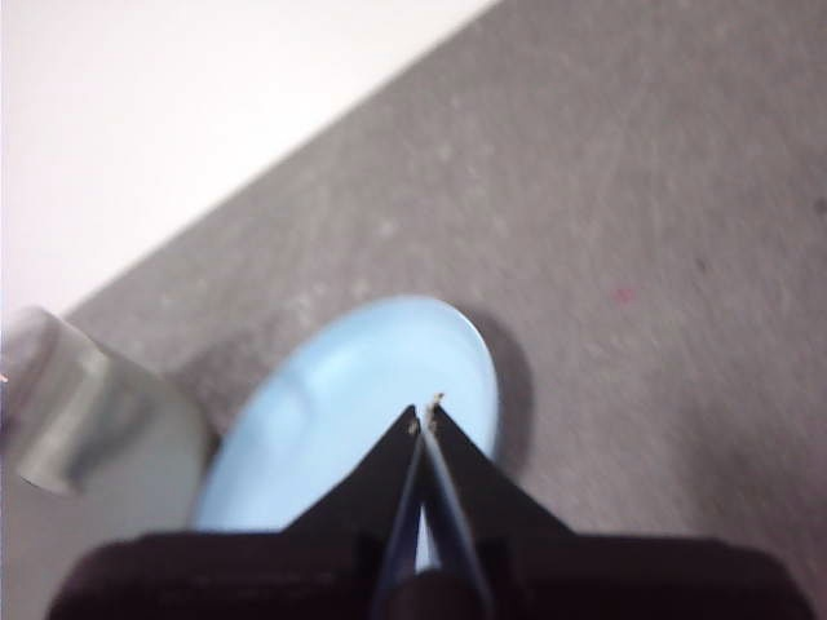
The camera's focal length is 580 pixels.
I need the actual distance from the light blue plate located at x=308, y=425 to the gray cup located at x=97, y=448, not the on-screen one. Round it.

0.12 m

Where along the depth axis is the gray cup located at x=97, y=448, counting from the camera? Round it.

0.29 m

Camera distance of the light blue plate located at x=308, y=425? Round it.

0.37 m

